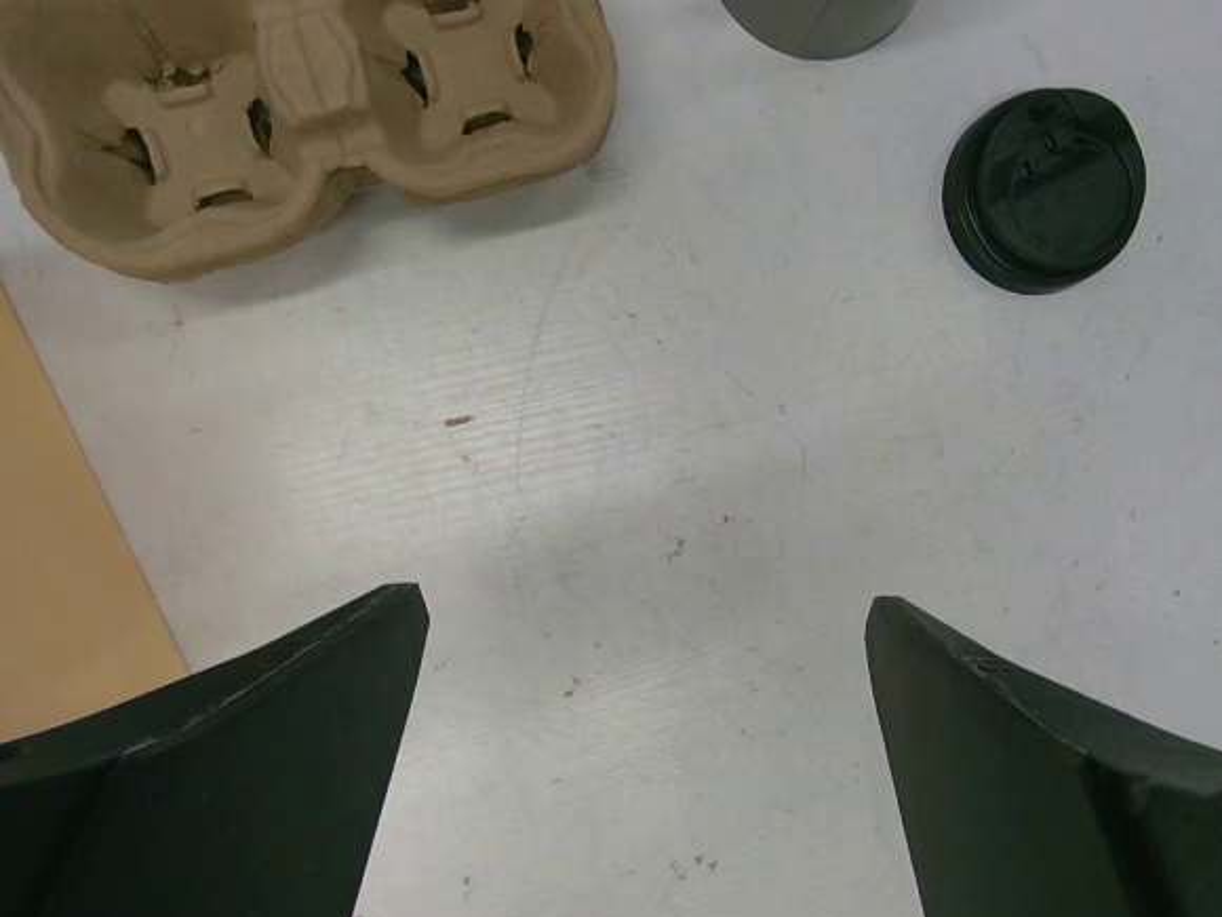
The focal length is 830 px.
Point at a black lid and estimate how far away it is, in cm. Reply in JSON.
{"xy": [1046, 178], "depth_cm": 36.8}
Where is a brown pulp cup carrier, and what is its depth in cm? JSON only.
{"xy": [184, 135], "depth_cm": 31.9}
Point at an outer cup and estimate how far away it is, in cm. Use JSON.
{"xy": [845, 32], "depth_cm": 35.8}
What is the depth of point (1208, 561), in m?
0.415
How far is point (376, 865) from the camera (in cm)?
37.2
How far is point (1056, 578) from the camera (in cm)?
40.5
